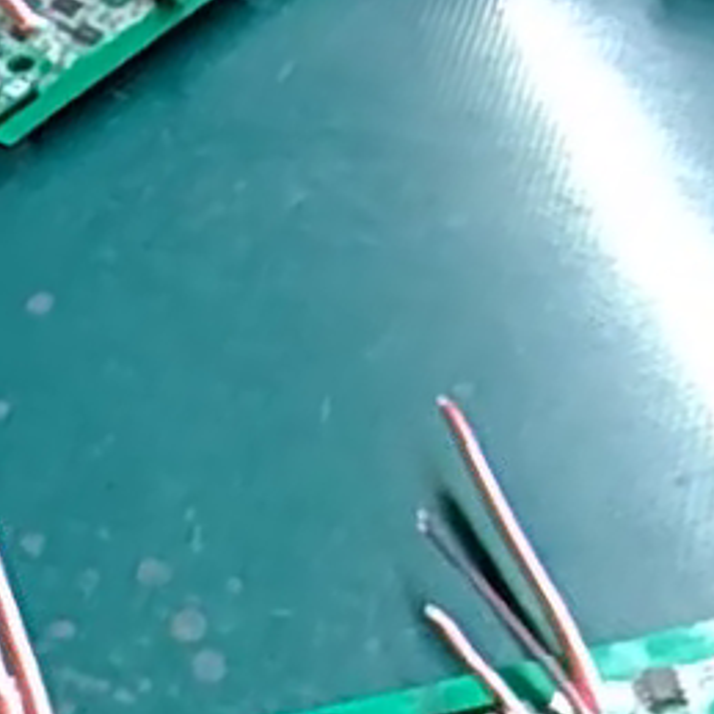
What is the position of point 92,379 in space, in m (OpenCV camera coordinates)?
(-0.038, 0.003, 0.261)

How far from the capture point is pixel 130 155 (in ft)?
0.972

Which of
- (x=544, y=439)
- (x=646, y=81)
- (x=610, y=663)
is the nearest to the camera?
(x=610, y=663)

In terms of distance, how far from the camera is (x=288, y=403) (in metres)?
0.254

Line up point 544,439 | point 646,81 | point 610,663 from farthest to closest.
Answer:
point 646,81 > point 544,439 > point 610,663

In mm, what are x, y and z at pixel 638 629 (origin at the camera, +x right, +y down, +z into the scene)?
(34, 33, 221)

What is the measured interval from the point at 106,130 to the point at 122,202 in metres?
0.019

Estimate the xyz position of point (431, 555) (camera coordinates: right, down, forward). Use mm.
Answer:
(9, 25, 232)

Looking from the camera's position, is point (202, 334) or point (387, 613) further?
point (202, 334)

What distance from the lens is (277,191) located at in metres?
0.284

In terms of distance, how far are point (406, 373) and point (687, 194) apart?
0.184ft

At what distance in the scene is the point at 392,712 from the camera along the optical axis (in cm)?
21.6

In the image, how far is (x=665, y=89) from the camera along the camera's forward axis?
295 millimetres

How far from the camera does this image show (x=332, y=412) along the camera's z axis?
0.253m

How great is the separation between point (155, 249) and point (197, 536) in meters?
0.057

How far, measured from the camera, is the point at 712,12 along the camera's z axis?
0.304 m

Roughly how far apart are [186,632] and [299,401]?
0.040 metres

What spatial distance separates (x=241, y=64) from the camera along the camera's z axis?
308 mm

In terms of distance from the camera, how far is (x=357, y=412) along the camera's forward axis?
0.827 feet

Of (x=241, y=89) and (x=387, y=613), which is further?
(x=241, y=89)

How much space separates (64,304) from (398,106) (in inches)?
2.52

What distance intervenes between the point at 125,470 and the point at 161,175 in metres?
0.062
